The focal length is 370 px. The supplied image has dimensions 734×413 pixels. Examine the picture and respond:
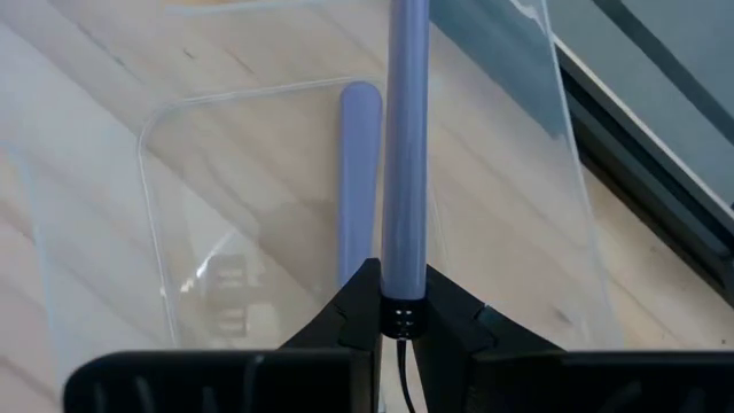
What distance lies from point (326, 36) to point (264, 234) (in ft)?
0.319

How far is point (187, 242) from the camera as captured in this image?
0.158 metres

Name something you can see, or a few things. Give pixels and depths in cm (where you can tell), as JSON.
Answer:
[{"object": "lilac-handled spoon", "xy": [359, 172], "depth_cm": 16.6}, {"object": "small clear container", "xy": [185, 231]}]

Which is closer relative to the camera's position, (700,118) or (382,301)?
(382,301)

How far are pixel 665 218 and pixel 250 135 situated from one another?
20.6cm

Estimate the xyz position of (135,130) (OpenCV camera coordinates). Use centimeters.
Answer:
(-9.8, -3.4, 15.8)

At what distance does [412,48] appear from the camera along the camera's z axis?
89mm

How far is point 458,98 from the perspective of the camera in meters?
0.182

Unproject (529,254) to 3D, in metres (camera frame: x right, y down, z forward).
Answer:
(0.080, 0.022, 0.181)

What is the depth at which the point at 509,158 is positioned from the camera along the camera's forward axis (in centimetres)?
18.4

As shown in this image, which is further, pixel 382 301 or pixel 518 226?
pixel 518 226

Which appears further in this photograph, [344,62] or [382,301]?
[344,62]

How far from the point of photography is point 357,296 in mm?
79

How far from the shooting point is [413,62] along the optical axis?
89mm

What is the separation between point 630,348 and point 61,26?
30.8cm

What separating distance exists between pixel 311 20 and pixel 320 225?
0.097 meters

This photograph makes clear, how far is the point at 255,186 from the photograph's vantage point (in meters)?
0.164

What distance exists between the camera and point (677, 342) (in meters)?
0.190
